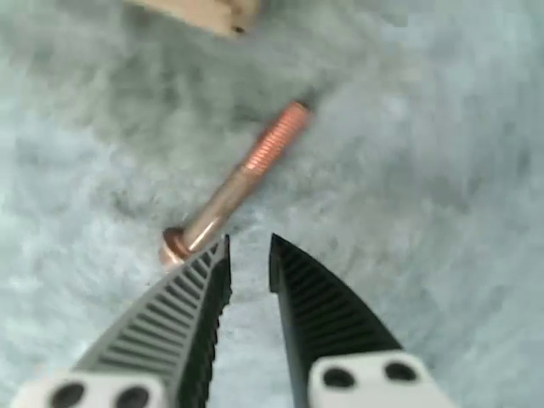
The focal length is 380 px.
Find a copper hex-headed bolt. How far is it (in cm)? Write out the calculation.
Position in the image: (185, 241)
Endpoints: (162, 262), (310, 111)
Span in the image = √((310 - 162)² + (262 - 111)²) = 211 px
Actual span ≈ 8.2 cm
Distance = focal length × actual span / span in the image = 380 × 8.2 / 211 = 14.8 cm
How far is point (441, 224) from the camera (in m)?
0.15
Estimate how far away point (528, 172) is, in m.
0.14
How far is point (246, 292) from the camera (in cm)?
15.9
